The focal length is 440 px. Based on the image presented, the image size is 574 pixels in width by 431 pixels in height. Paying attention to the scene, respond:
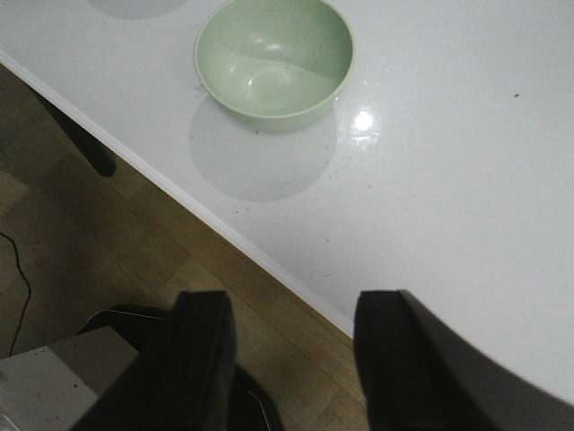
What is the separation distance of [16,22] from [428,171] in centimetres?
44.3

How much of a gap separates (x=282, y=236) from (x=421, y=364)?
28.8cm

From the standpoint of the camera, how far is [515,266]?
358mm

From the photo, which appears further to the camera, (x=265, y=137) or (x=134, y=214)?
(x=134, y=214)

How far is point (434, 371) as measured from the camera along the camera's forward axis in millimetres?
81

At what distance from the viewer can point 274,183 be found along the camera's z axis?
15.35 inches

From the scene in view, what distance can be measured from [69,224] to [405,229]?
3.577 ft

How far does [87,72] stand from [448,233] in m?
0.372

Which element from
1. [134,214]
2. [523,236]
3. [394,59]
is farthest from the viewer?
[134,214]

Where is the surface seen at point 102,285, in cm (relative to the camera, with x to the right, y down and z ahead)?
(-47.0, 20.9, 115.3)

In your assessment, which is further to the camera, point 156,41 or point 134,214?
point 134,214

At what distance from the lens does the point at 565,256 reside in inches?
14.16

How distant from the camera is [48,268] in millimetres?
1173

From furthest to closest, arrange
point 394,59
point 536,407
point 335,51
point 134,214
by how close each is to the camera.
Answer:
point 134,214
point 394,59
point 335,51
point 536,407

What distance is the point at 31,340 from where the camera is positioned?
1.106 metres

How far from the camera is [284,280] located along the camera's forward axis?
1.174ft

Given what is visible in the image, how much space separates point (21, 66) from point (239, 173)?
9.95 inches

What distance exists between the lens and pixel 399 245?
1.202 ft

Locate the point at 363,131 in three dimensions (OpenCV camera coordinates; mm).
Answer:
(73, -68, 407)

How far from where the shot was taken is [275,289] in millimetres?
1135

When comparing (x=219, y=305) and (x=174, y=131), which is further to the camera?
(x=174, y=131)

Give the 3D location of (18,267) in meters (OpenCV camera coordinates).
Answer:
(-0.701, 0.164, 1.177)

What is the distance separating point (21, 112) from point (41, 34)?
3.458 feet
